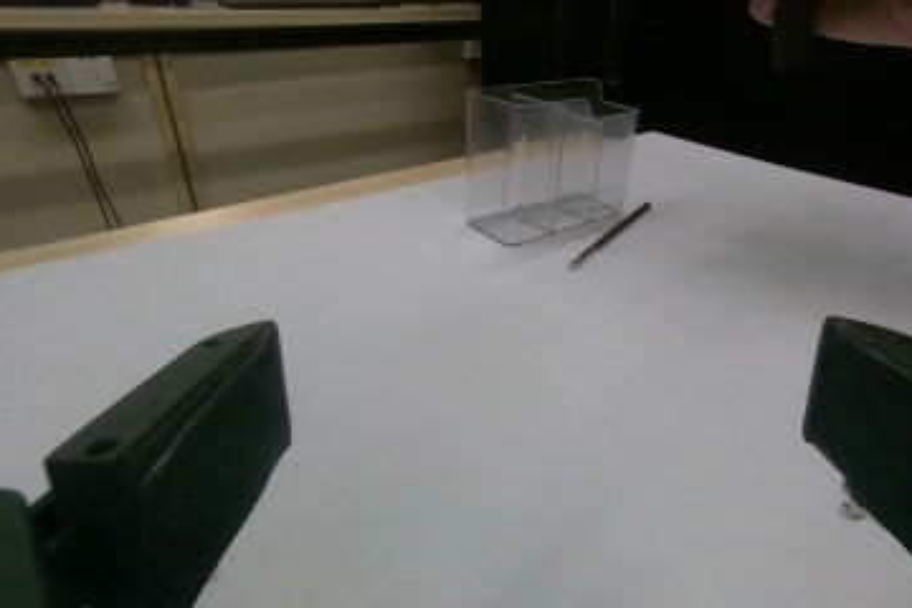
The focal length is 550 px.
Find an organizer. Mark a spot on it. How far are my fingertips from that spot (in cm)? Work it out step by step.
Where the fingertips would meet: pixel (539, 341), depth ≈ 11.4 cm
Organizer: pixel (548, 143), depth ≈ 37.6 cm
Forward = object depth - fingertip depth = 37.6 - 11.4 = 26.2 cm
Right of the fingertips ≈ 2.9 cm
Down from the fingertips ≈ -11.8 cm
Distance = √(forward² + right² + down²) = √(26.2² + 2.9² + (-11.8)²) = 28.9 cm
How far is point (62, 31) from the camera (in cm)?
83.2
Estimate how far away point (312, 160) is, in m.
1.61
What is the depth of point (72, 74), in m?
1.14
